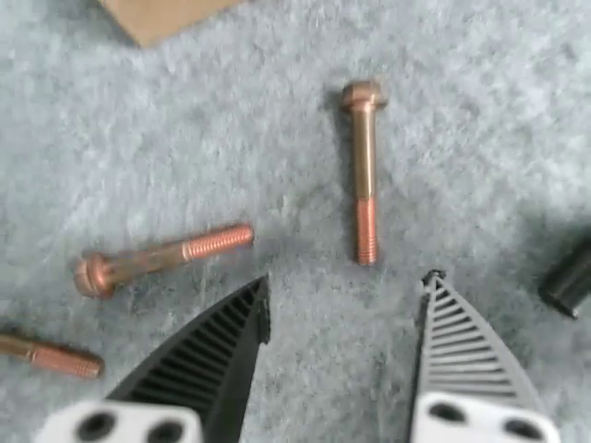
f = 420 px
Operator: Measure the copper bolt @ (365,170) to the surface at (92,139), straight line. (Unit: mm) Digits only.
Robot: 121
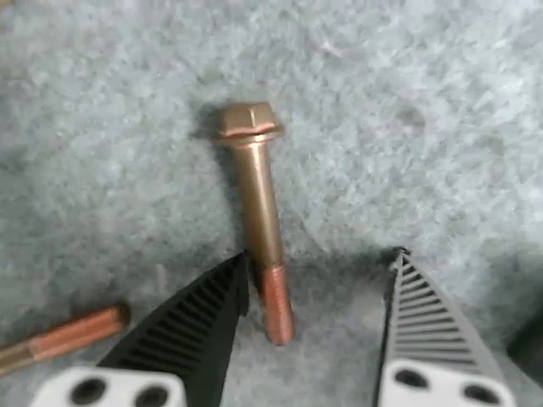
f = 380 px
Operator: Measure the surface at (144,220) to the copper bolt @ (255,195), straight line. (Unit: mm) Digits only.
Robot: 38
